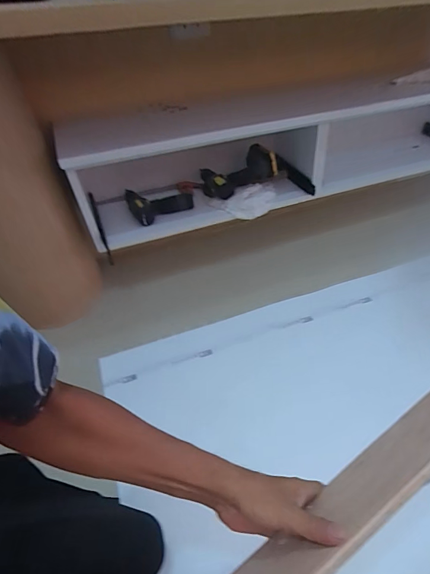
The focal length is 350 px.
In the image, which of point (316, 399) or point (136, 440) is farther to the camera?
point (316, 399)

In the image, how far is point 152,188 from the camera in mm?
1252

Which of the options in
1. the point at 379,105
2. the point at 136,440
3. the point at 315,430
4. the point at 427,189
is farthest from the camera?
the point at 427,189

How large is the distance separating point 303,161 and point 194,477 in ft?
3.651

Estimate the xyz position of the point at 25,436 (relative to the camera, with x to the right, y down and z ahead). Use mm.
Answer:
(-182, 147, 346)

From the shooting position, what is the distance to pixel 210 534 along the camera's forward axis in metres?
0.619

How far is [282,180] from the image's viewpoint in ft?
3.828

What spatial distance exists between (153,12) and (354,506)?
78.7cm

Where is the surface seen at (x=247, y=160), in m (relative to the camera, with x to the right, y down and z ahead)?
(0.110, -0.399, 1.183)

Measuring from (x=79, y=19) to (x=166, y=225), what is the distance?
0.513 meters

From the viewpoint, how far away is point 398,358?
3.126 feet

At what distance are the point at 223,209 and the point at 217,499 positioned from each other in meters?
0.895

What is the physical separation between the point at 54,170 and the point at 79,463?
714mm

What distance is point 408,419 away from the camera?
15.57 inches

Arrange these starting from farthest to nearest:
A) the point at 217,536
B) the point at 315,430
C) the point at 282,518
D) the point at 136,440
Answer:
1. the point at 315,430
2. the point at 217,536
3. the point at 136,440
4. the point at 282,518

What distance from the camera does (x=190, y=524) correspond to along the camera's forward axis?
633 mm

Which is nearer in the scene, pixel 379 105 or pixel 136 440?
pixel 136 440

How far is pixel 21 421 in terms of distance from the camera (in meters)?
0.327

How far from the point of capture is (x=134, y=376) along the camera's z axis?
0.942 meters

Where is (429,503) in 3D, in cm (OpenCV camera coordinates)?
(43.3, 43.6, 62.6)

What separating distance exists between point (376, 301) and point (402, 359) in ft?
0.664

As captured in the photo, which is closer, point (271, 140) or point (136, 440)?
point (136, 440)

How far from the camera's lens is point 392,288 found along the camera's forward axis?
1107 millimetres
